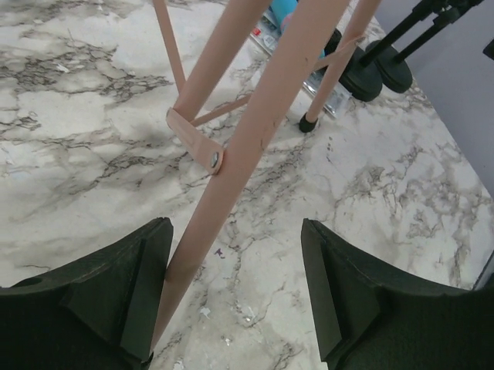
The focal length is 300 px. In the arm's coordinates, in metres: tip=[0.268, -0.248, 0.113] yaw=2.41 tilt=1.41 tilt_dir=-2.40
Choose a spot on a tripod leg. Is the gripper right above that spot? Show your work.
Tripod leg: pixel (301, 45)
Going straight down, the gripper lands at: (172, 270)
Offset right in the picture ≈ -0.021 m (measured parallel to the ground, though from here the point appears right of the landing spot)
Offset up in the picture ≈ 0.027 m
Picture right, in the arm's axes = (cos(yaw), sin(yaw)) = (cos(2.41), sin(2.41)) = (-0.744, 0.668)
Picture up, in the arm's axes = (-sin(yaw), cos(yaw)) = (-0.668, -0.744)
Move = offset right · picture right + offset up · picture up = -0.021 · (-0.744, 0.668) + 0.027 · (-0.668, -0.744) = (-0.002, -0.034) m
New position = tip + move = (0.268, -0.248) + (-0.002, -0.034) = (0.266, -0.282) m
Length of the move = √((-0.002)² + (-0.034)²) = 0.034 m
Lined up (within 0.02 m)? 0.034 ≥ 0.02, so no
